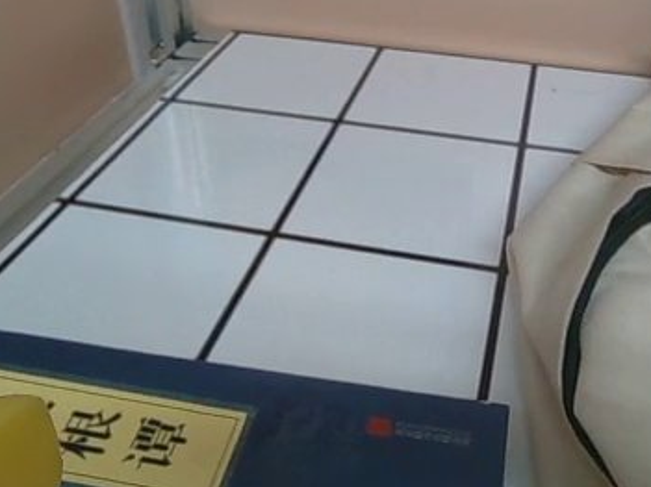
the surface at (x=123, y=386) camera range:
24.3 cm
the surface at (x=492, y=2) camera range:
46.3 cm
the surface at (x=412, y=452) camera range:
21.7 cm
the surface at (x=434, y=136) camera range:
38.1 cm
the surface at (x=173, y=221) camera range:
33.4 cm
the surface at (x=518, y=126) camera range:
38.5 cm
